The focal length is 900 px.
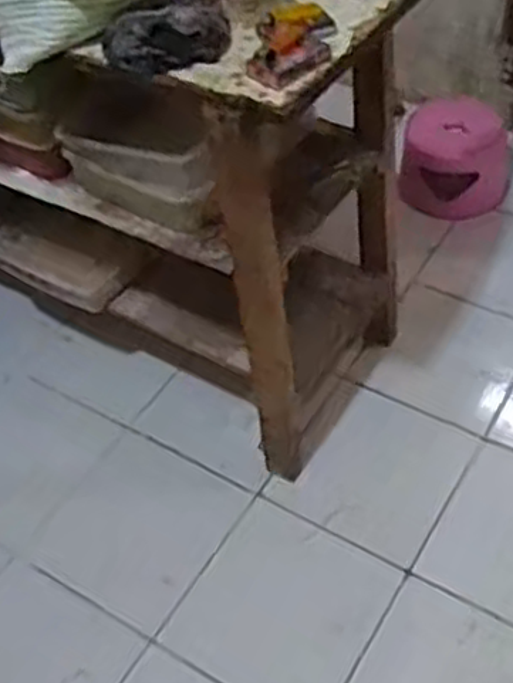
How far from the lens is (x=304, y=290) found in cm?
164.8

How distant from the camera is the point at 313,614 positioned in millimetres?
1468

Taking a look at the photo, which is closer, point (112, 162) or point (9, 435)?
point (112, 162)

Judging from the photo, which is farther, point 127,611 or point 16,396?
point 16,396

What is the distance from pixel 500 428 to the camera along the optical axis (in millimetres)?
1652

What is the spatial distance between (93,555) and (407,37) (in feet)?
4.607

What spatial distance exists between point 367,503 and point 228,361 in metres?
0.347

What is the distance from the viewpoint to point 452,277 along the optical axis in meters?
1.931

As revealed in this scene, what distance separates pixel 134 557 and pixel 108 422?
0.298 meters

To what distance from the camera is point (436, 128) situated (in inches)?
78.39

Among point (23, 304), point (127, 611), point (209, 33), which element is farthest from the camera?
point (23, 304)

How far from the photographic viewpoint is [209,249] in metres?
1.376

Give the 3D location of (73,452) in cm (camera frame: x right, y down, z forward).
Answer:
(-34.5, 20.7, 175.7)

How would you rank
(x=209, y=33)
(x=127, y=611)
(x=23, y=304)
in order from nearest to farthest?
1. (x=209, y=33)
2. (x=127, y=611)
3. (x=23, y=304)

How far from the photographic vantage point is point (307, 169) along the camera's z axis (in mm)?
1444

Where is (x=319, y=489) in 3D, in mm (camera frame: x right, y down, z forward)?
(112, 259, 1616)

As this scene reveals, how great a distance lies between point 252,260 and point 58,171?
435 millimetres

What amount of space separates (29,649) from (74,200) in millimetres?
721

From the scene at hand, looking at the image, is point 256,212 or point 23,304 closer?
point 256,212

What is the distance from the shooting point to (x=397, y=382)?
5.708 ft

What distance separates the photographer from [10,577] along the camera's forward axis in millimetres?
1608

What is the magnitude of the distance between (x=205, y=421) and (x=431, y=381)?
0.441 meters

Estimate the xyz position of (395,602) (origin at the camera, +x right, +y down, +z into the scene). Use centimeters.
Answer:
(22.3, 41.4, 146.2)
